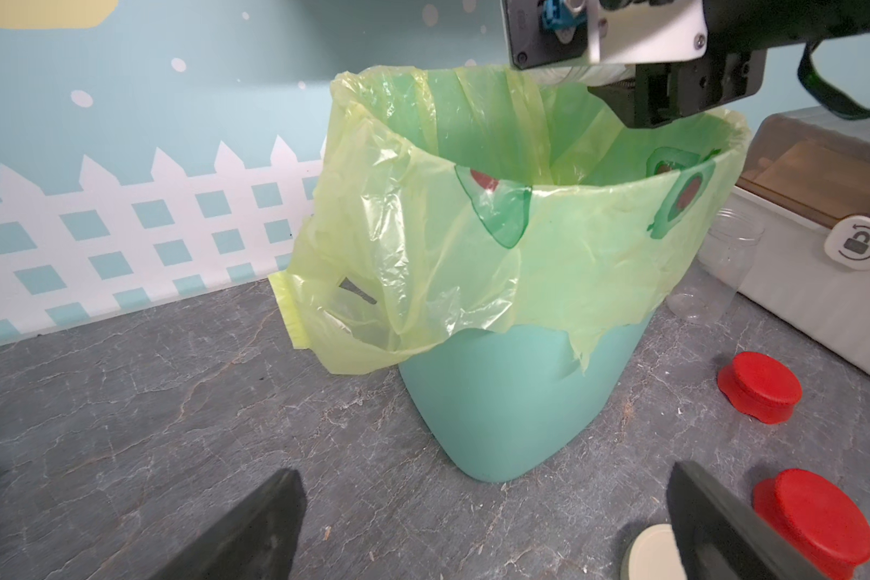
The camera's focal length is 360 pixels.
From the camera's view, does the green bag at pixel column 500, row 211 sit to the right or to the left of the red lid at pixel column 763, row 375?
Left
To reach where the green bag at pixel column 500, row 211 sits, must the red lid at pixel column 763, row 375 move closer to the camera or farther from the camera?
Closer
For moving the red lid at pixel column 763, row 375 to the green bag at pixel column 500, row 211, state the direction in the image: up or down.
Up
